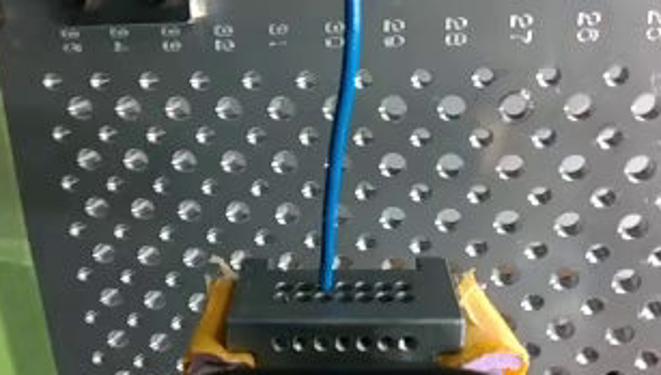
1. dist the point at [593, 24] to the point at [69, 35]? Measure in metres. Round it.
Just about 0.18 m.
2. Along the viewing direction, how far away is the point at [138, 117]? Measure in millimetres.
Approximately 246 mm.
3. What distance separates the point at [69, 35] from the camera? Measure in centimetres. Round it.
24 cm.
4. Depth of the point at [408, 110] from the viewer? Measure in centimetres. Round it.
The depth is 22 cm.
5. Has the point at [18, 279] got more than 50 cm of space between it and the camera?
no
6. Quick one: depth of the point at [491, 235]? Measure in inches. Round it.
It's roughly 9 in from the lens.
